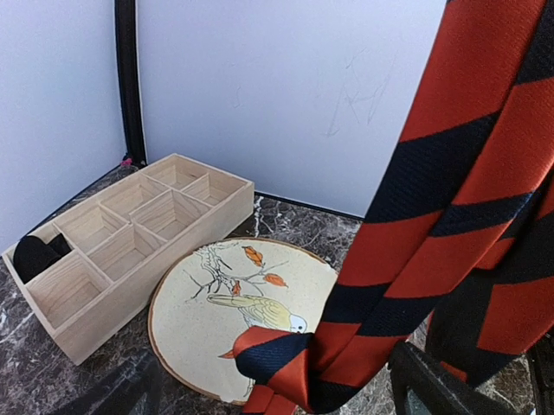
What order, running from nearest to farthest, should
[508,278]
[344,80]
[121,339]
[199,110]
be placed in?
[508,278]
[121,339]
[344,80]
[199,110]

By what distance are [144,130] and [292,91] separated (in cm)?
33.1

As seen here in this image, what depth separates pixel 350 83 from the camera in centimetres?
40.8

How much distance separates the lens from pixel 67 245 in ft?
0.928

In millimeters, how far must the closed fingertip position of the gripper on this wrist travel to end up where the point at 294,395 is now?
15

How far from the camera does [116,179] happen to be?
48.8 cm

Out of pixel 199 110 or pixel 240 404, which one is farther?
pixel 199 110

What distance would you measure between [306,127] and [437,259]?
42.6 centimetres

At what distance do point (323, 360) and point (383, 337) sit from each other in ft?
0.081

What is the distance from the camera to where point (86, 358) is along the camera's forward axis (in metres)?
0.224

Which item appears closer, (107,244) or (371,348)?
(371,348)

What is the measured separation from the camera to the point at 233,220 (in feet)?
1.287

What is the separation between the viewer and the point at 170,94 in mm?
516

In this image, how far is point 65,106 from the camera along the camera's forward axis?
0.401 m

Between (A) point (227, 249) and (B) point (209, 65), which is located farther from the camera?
(B) point (209, 65)

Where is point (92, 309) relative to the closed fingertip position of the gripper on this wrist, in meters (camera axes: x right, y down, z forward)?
(-0.158, 0.034, 0.126)

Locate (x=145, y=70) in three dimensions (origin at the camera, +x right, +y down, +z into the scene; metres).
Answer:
(-0.241, -0.269, 0.502)

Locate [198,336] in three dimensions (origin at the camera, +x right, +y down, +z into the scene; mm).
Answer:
(-66, 120, 255)

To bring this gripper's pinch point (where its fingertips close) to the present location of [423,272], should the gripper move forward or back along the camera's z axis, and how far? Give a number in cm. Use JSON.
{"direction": "back", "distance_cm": 2.0}

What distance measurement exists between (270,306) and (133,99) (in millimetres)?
482

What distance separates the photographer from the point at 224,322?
271 millimetres

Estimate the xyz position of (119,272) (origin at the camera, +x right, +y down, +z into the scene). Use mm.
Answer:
(-178, 76, 315)

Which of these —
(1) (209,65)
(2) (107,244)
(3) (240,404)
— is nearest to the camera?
(3) (240,404)

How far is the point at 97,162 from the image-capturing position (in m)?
0.513

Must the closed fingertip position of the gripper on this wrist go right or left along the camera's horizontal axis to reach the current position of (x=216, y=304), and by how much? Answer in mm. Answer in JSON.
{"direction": "left", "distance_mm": 56}

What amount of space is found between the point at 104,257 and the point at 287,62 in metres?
0.376

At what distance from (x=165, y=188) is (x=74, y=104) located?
0.254 meters
